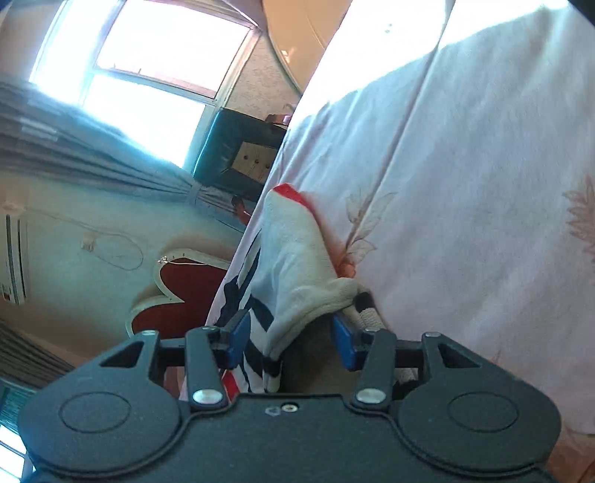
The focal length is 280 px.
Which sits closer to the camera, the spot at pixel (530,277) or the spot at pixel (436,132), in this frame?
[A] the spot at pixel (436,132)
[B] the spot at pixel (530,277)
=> [B] the spot at pixel (530,277)
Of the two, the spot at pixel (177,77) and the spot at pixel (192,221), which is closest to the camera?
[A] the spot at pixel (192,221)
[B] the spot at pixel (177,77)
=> [B] the spot at pixel (177,77)
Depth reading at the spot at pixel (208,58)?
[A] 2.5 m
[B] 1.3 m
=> [B] 1.3 m
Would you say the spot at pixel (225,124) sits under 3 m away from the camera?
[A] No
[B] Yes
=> [B] Yes
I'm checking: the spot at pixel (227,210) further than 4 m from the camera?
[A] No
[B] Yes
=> [A] No
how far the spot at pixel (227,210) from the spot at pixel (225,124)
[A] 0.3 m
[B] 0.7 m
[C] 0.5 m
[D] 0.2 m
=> [C] 0.5 m
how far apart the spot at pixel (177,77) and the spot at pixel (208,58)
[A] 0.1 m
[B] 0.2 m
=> [B] 0.2 m
